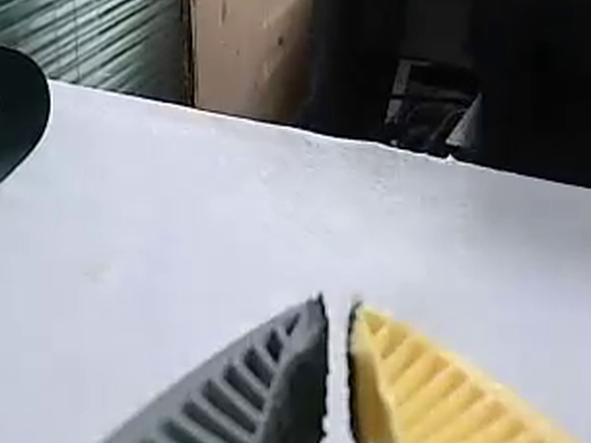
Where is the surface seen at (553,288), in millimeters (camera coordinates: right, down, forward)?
(125, 33, 420)

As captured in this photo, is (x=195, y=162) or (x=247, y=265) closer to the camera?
(x=247, y=265)

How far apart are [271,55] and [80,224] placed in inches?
38.38

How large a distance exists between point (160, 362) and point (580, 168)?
374 mm

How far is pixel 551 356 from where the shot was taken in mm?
381

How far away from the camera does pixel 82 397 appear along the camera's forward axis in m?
0.357

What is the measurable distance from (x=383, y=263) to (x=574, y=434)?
128mm

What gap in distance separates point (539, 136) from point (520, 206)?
6.72 inches

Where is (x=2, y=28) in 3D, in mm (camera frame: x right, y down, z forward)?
(-278, -186, 864)

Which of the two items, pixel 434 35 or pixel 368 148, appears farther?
pixel 434 35

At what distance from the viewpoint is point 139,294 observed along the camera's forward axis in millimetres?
409

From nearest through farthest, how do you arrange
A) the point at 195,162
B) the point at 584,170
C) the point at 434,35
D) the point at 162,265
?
the point at 162,265, the point at 195,162, the point at 584,170, the point at 434,35

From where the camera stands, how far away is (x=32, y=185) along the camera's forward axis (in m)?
0.482

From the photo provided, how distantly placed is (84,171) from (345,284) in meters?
0.167

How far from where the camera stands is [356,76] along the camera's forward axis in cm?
184.4

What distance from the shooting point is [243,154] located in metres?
0.518

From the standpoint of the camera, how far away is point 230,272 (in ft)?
1.389

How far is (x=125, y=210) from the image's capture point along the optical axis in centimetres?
46.5

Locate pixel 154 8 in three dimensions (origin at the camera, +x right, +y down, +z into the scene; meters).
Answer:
(-0.173, -0.261, 1.084)

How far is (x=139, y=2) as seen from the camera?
105.3cm

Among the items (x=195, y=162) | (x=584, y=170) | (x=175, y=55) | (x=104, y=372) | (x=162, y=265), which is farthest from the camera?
(x=175, y=55)

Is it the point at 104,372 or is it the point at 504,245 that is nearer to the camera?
the point at 104,372

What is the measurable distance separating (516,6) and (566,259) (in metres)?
0.204
